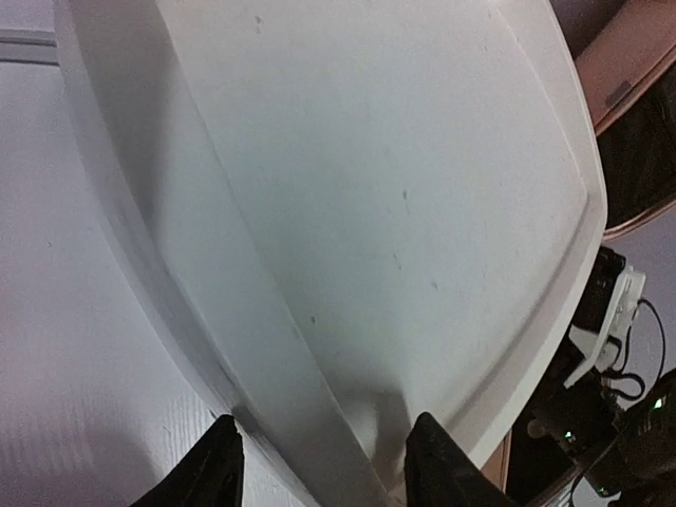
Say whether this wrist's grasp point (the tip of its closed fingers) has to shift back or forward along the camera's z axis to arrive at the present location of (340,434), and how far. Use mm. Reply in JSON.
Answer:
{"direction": "back", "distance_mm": 25}

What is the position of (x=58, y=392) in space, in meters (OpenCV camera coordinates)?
(-0.220, 0.118, 0.221)

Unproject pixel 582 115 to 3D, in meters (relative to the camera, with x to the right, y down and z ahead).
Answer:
(0.167, -0.087, 0.187)

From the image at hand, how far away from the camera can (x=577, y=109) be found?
7.35 inches

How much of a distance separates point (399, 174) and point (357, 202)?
20 mm

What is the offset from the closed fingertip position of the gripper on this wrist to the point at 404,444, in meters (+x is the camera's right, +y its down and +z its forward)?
(0.023, 0.006, 0.002)

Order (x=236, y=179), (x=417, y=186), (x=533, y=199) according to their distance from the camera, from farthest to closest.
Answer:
(x=533, y=199), (x=417, y=186), (x=236, y=179)

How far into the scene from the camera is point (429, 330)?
0.349ft

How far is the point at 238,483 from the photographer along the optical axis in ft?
0.286

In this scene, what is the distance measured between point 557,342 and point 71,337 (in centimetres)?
32.9

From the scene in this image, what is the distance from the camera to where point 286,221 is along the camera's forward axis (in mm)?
88

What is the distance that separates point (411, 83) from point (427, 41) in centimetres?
3.0

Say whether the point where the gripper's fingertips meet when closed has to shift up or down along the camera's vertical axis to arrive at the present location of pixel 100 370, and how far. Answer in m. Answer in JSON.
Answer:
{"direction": "down", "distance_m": 0.048}

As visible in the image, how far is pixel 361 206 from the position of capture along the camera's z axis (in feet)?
0.328

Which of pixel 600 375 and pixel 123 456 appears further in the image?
pixel 123 456

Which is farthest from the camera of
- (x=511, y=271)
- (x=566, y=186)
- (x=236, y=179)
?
(x=566, y=186)

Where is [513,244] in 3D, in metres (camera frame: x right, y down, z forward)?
(0.078, -0.001, 0.139)

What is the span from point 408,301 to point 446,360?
0.083ft

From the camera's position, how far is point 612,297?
17.3 cm

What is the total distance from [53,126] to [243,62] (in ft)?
0.935

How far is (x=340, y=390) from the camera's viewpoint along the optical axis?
8.7 centimetres

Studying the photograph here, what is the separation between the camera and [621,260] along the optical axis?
0.176 meters

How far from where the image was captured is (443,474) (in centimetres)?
6.5

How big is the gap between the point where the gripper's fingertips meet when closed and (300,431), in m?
0.036

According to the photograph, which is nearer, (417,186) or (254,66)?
(254,66)

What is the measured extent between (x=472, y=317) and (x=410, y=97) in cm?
8.0

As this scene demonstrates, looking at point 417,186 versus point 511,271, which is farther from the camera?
point 511,271
